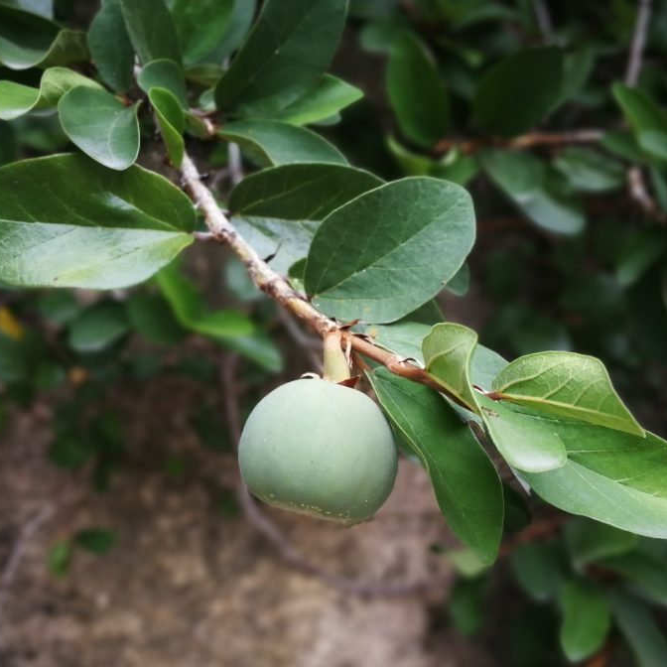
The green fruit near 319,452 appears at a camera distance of 0.210 m.
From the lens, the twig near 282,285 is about 0.245 m away.
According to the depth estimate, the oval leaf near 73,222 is 0.250 m from the camera.
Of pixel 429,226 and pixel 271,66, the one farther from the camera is pixel 271,66.
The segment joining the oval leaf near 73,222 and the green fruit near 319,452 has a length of 0.101 m.
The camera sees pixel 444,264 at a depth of 0.243 m.
